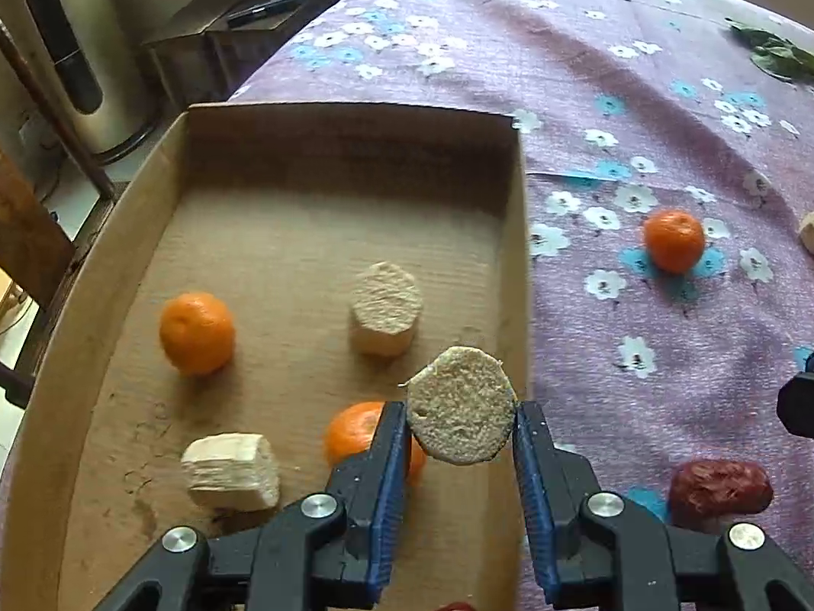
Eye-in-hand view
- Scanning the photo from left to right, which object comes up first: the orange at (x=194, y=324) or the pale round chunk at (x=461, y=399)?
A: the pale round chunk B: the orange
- B
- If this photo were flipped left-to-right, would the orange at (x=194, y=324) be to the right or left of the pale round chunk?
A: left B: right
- B
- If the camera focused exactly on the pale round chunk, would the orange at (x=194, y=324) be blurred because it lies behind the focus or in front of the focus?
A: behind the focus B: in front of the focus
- A
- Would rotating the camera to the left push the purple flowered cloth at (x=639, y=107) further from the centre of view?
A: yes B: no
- A
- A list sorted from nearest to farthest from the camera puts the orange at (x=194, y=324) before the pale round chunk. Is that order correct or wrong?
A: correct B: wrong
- B
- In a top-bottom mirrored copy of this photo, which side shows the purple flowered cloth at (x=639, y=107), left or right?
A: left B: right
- B
